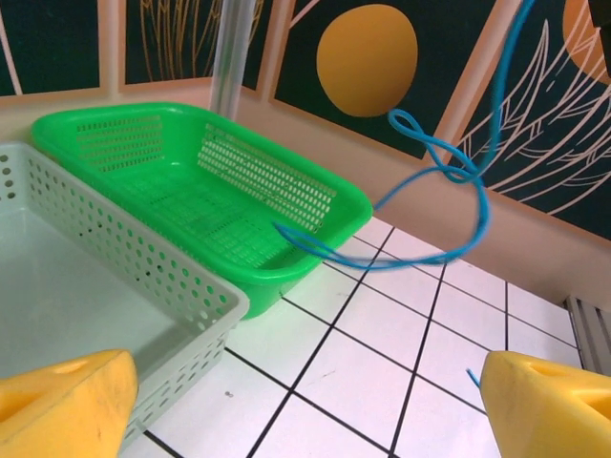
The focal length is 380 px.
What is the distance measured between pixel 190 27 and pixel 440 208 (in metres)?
0.529

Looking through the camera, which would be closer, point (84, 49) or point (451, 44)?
point (84, 49)

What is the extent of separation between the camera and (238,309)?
298mm

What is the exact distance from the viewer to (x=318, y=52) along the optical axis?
0.667 metres

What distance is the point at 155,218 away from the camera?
1.116 ft

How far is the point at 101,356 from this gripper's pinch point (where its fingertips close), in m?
0.049

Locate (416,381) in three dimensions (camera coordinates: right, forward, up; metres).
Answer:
(0.118, 0.393, -0.157)

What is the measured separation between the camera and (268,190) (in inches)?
22.37

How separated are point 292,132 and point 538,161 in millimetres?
430

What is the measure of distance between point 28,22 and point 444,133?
1.915 ft

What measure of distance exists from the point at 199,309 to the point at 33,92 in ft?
1.154

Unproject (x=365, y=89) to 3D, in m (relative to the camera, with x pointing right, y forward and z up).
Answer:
(0.107, 0.656, 0.247)

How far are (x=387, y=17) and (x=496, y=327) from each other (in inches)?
19.57

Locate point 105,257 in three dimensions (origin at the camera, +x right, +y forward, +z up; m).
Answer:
(-0.208, 0.394, -0.027)

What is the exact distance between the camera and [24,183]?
0.423 metres

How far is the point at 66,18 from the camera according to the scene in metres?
0.448

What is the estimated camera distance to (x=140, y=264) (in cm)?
36.4

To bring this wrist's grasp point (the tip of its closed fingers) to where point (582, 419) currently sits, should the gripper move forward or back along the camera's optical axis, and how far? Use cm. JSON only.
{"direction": "back", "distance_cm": 3.1}

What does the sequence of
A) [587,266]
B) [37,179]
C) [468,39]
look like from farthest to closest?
[587,266] → [468,39] → [37,179]

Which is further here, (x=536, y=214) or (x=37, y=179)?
(x=536, y=214)

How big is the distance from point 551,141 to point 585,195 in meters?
0.098

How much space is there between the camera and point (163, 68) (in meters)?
0.613

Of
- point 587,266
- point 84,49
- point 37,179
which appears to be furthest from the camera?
point 587,266

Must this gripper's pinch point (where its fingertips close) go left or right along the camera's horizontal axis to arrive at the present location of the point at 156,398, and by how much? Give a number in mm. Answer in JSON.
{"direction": "left", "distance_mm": 104}

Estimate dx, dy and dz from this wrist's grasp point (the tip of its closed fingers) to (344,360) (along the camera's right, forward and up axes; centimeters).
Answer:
(4.1, 29.7, -10.0)

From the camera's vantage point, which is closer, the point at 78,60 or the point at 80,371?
the point at 80,371

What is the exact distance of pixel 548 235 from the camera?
612mm
